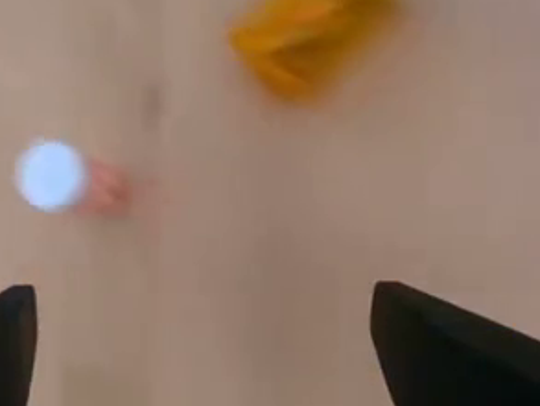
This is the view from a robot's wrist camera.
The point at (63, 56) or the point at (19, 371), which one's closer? The point at (19, 371).
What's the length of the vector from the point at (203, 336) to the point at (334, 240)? 7.1 cm.
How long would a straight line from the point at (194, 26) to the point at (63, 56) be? 6.8 cm.
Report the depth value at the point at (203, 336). 26.5 cm.
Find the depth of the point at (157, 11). 28.5 cm.
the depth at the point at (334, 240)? 26.4 cm.
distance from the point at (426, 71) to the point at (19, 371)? 22.5 cm.
